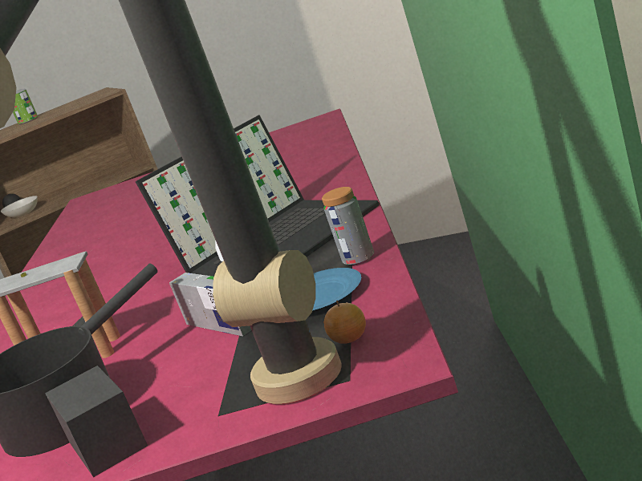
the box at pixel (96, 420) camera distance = 1.26 m
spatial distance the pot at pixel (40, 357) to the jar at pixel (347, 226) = 0.58 m
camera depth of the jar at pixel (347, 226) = 1.63 m
